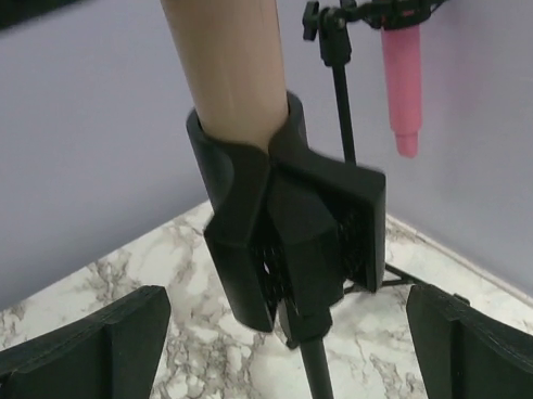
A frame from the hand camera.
Q1. First claim: the peach-coloured cylinder seen at (220,17) is closer to the camera than the pink microphone. Second claim: the pink microphone is closer to the camera than the peach-coloured cylinder seen at (220,17). Which should be rejected, the first claim or the second claim?
A) the second claim
B) the first claim
A1. A

Q2. If the peach-coloured cylinder seen at (220,17) and the pink microphone were swept rightward together in the camera's view, which of the pink microphone or the peach-coloured cylinder seen at (220,17) would be at the back, liable to be bumped from behind?
A) the peach-coloured cylinder
B) the pink microphone
A2. A

Q3. To move the view from the pink microphone over to the peach-coloured cylinder seen at (220,17), should the camera pan right or left?
A) right
B) left
A3. B

Q4. Dragging both straight at the camera, does the pink microphone reach it before the peach-coloured cylinder seen at (220,17)?
A) yes
B) no
A4. B

